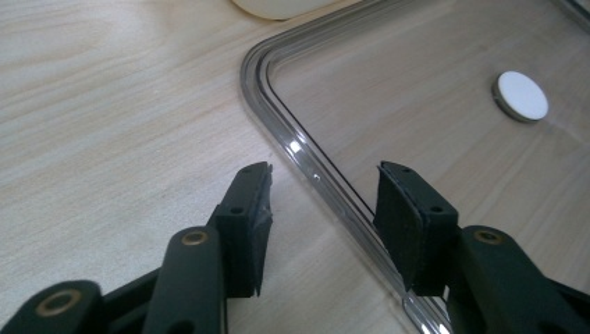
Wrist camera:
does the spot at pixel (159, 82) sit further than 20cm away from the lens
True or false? False.
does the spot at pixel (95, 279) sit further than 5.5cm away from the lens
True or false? True.
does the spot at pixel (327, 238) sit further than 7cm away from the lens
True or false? True.
